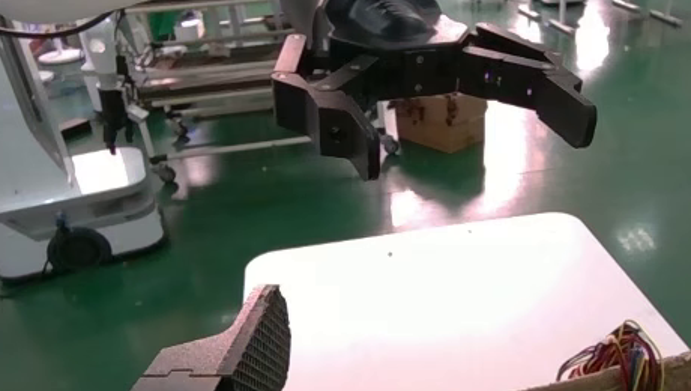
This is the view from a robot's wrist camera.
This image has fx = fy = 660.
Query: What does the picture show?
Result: A black robotic gripper hangs near a white tabletop in a workshop with a shiny green floor.
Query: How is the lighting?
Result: Bright, with glare on the floor and an overexposed tabletop.
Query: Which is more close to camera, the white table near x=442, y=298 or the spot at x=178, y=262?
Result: The white table near x=442, y=298 is nearer the lens.
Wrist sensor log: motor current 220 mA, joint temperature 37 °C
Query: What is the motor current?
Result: 220 mA
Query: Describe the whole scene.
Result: A white table with rounded corners stands on a glossy green floor, with a black gripper above it and a bundle of coloured wires at its lower right. A textured gripper finger pokes in at the bottom. Behind are a white wheeled machine, a metal rack on casters and a cardboard box.
